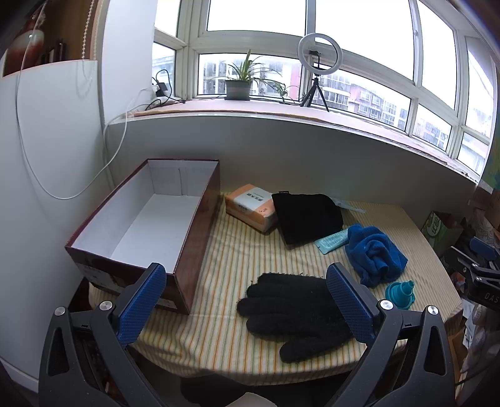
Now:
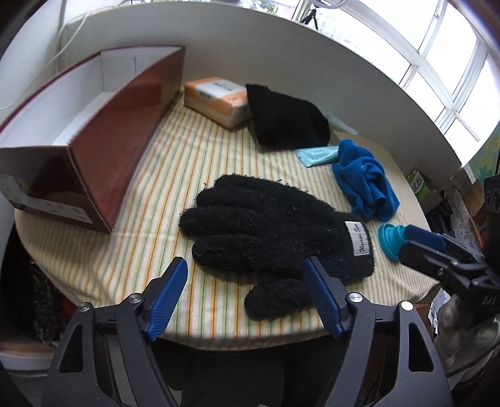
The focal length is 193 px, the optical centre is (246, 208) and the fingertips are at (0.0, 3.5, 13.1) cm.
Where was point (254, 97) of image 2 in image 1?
[279, 207]
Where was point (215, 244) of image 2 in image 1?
[261, 320]
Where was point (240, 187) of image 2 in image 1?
[274, 283]
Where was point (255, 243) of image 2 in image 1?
[285, 318]
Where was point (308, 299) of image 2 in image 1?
[322, 348]
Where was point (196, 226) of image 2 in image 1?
[248, 310]
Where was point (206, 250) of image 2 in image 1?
[255, 324]
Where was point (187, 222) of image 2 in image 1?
[242, 308]
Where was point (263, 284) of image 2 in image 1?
[291, 341]
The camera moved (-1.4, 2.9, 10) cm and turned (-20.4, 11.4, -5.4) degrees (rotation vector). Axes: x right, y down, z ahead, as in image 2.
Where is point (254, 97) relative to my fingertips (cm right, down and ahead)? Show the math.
Match in image 1: (279, 207)
Lens distortion: too large to triangulate
Estimated depth: about 23.7 cm
Right of the camera: about 1.1 cm
Down from the camera: about -15.4 cm
From the fingertips = (right, down, depth) - fingertips = (1.1, -15.4, 23.7) - (0.0, 3.5, 13.1) = (1.1, -18.9, 10.6) cm
Would the fingertips close on that exact spot? no
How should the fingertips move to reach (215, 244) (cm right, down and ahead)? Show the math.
Match in image 1: (261, 320)
Lens distortion: too large to triangulate
Estimated depth: about 14.2 cm
Right of the camera = (x - centre x) * depth / focal length = (215 - 246) * 14.2 / 193 = -2.3 cm
Down from the camera = (y - centre y) * depth / focal length = (244 - 208) * 14.2 / 193 = 2.6 cm
From the fingertips = (right, down, depth) - fingertips = (-2.3, 2.6, 14.2) - (0.0, 3.5, 13.1) = (-2.3, -0.9, 1.1) cm
Would the fingertips close on that exact spot? maybe
